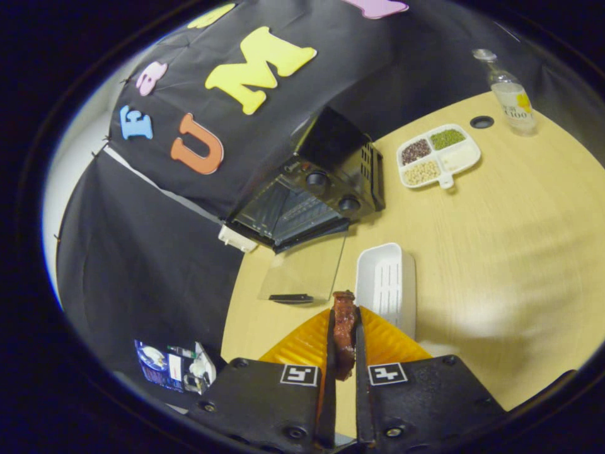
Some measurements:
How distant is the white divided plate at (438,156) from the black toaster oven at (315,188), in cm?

The segment joining the black toaster oven at (315,188) and the white divided plate at (438,156) has a length of 23.9 centimeters.

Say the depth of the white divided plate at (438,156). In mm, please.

From the viewpoint of this photo, the white divided plate at (438,156) is 286 millimeters away.

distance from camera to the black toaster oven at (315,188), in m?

Seen from the camera, the black toaster oven at (315,188) lies at a depth of 0.302 meters.

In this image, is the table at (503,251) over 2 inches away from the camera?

Yes

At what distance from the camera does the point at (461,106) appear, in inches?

The point at (461,106) appears at a camera distance of 11.5 inches.

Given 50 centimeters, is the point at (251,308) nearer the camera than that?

No

